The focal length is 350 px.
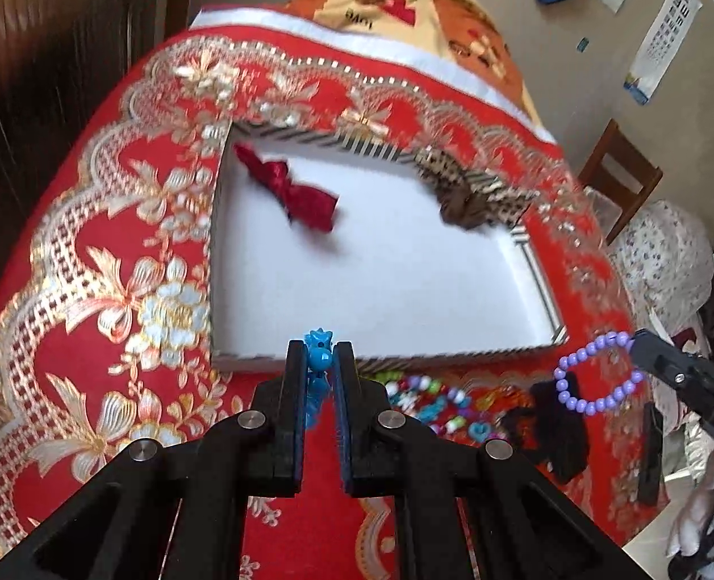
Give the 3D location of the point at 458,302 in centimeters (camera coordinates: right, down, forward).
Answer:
(9.6, 1.2, 32.3)

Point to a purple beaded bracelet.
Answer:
[597, 372]

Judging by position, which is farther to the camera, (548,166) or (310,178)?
(548,166)

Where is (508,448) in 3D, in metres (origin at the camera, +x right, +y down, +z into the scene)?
(0.036, 0.037, 0.071)

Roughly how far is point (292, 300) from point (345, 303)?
1.68 inches

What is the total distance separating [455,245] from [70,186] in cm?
38.3

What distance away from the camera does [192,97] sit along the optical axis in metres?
0.33

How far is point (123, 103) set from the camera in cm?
28.8

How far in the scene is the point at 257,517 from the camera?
0.582 feet

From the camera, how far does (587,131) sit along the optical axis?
922 mm

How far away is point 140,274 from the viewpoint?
0.22 m

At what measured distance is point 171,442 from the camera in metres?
0.18

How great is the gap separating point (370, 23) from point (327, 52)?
126mm

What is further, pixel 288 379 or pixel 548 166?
pixel 548 166

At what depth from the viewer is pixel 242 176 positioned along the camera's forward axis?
0.967 ft

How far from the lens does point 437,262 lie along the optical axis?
336 millimetres

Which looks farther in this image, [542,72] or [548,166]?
[542,72]

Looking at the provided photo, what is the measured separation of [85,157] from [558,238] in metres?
0.62
